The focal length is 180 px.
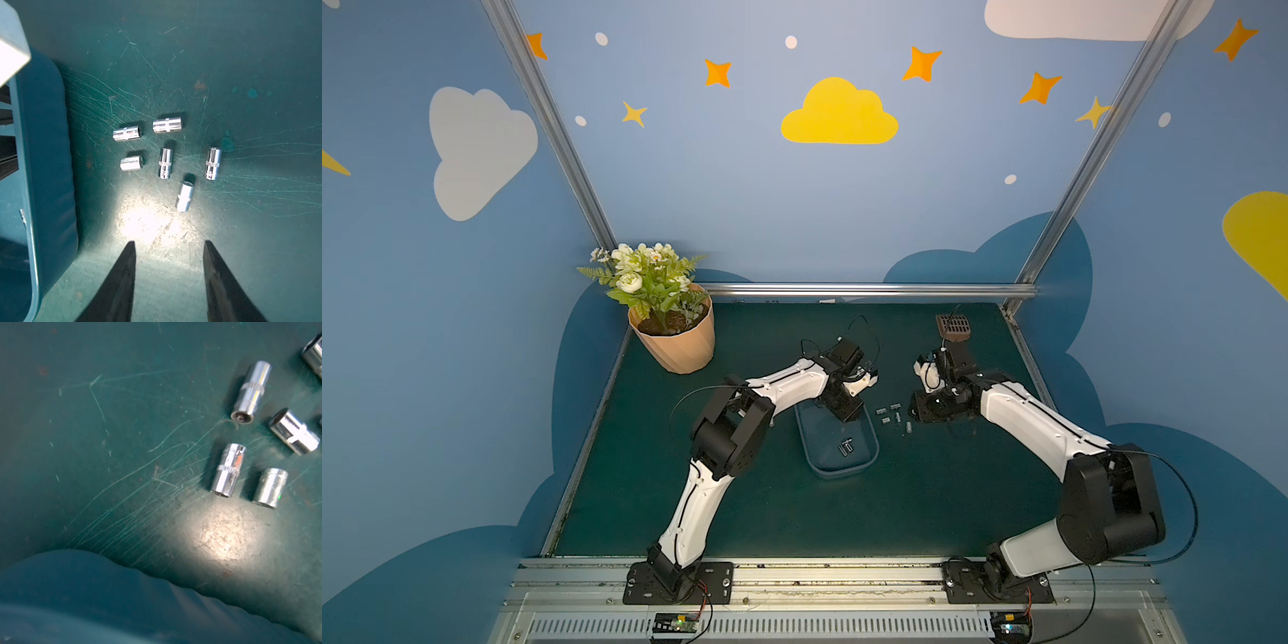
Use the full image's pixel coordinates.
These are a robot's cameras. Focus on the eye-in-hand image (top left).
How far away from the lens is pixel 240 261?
6.76 inches

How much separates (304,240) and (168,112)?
6.33 inches

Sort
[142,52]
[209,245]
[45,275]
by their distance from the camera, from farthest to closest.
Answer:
[142,52] → [45,275] → [209,245]

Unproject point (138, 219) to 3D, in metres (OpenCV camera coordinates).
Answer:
(-0.024, 0.056, 0.189)

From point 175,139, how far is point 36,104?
0.119m

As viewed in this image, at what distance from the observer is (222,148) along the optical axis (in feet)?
0.537

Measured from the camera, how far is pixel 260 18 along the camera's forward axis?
0.146 meters

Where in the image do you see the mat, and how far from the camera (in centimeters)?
(298, 83), 14.5 centimeters

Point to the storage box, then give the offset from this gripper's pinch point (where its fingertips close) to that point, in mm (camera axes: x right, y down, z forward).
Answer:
[47, 168], offset (-96, -43, 54)

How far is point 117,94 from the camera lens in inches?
7.06

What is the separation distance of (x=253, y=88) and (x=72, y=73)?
17.7cm

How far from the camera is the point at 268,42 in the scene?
0.481ft

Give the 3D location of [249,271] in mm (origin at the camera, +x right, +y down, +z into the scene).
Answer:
(83, 96, 171)

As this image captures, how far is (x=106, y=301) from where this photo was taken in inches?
2.46

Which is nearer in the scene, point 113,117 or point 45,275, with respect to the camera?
point 45,275

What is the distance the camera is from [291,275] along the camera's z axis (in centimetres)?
16.3

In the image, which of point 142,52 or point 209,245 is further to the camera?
point 142,52

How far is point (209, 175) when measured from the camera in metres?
0.160

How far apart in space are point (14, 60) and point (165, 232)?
0.167 m
